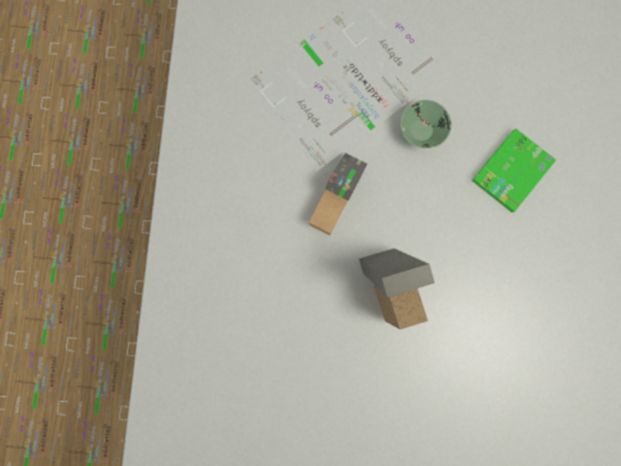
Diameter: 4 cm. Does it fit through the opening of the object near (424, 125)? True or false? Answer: true
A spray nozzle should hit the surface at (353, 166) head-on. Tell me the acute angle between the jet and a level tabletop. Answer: 55 deg
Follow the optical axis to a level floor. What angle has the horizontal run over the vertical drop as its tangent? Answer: 6 deg
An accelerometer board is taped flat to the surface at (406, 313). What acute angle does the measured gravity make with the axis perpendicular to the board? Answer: 0 deg
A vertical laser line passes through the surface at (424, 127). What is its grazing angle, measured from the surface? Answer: 90 deg
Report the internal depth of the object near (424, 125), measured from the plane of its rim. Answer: 3 cm
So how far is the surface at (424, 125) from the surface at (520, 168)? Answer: 18 cm
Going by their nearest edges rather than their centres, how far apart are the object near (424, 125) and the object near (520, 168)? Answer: 8 cm
